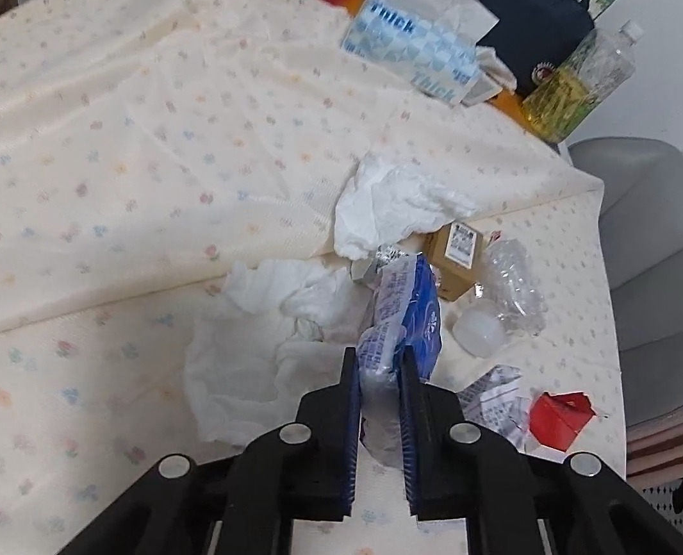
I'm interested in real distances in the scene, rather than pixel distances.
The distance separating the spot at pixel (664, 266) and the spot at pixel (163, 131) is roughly 0.708 m.
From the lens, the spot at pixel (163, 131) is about 0.213 m away.
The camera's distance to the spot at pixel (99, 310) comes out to 0.156 m.
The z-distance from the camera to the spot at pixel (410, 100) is 0.331 m.
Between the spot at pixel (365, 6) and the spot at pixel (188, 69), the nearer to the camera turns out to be the spot at pixel (188, 69).
